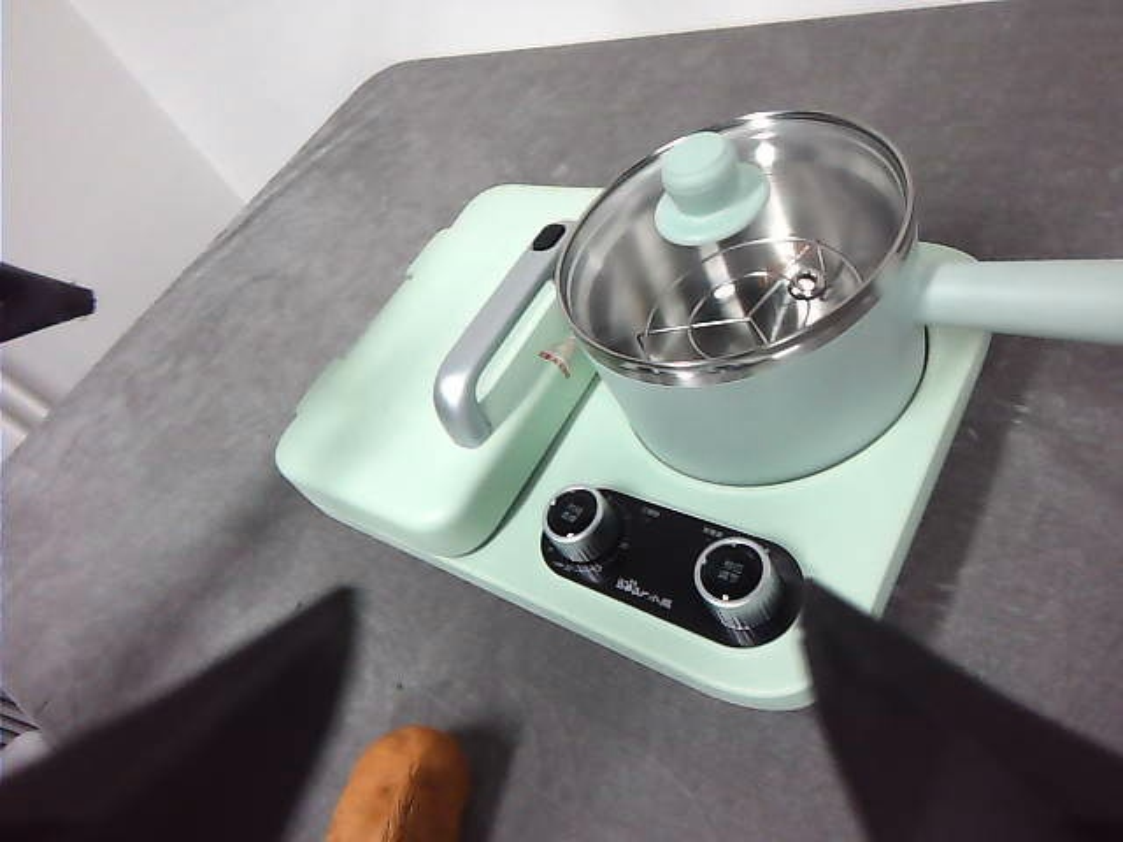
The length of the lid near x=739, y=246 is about 0.150 meters.
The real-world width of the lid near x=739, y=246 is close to 0.097 meters.
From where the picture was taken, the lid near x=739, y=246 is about 0.334 meters away.
